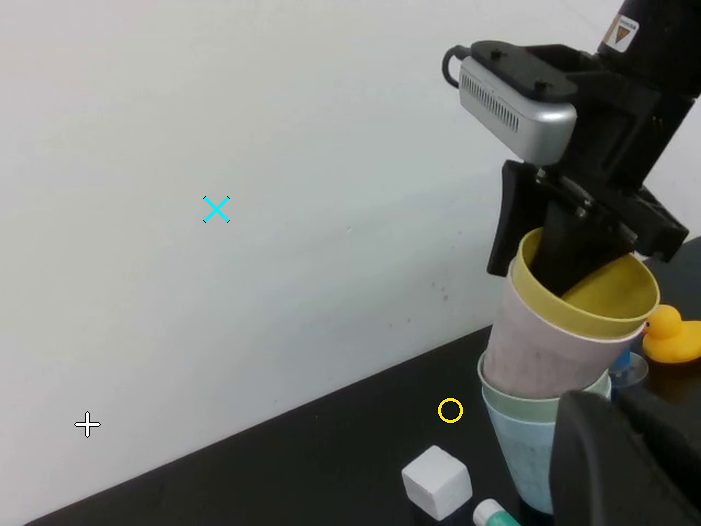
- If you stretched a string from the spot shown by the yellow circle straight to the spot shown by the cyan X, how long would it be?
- It's about 26.5 cm.
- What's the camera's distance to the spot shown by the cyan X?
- Looks like 56.7 cm.
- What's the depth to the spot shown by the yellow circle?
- About 57.6 cm from the camera.
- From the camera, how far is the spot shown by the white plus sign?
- The depth is 58.0 cm.
